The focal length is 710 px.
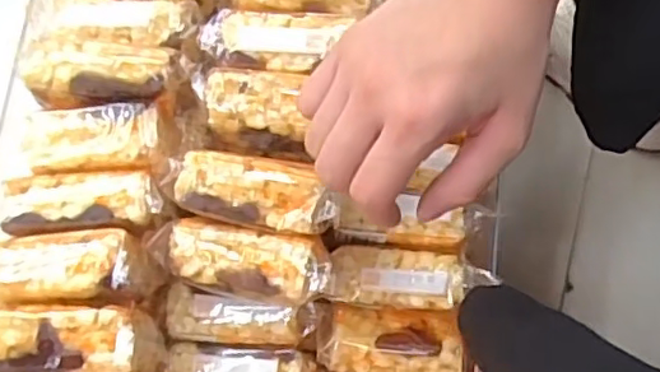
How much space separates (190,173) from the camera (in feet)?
1.178

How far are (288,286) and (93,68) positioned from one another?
154 mm

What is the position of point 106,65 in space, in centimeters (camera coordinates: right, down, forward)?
(-11.9, -6.4, 37.6)

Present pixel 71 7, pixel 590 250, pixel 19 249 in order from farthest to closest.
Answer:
pixel 590 250, pixel 71 7, pixel 19 249

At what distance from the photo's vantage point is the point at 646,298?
20.74 inches

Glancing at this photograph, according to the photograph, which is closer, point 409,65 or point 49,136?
point 409,65

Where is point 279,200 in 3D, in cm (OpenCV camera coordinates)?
(-2.5, 0.7, 35.9)

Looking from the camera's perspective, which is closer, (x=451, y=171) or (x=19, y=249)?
(x=451, y=171)

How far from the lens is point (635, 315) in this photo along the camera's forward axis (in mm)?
525

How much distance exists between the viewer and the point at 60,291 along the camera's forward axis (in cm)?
35.1

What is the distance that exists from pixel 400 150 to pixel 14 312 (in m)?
0.210

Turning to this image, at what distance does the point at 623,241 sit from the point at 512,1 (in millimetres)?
309

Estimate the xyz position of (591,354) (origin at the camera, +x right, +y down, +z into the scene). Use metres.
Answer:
(0.106, 0.068, 0.287)

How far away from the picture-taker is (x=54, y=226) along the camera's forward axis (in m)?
0.363

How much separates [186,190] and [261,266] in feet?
0.178

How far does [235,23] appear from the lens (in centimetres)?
38.6

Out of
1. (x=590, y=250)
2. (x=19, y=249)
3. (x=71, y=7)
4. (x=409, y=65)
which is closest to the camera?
(x=409, y=65)

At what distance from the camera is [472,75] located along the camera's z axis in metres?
0.273

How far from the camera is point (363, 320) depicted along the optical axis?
410mm

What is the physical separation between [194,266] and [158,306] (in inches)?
1.72

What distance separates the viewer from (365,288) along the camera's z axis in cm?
40.5

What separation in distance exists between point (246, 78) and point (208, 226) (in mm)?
81

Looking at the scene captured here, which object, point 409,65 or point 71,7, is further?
point 71,7
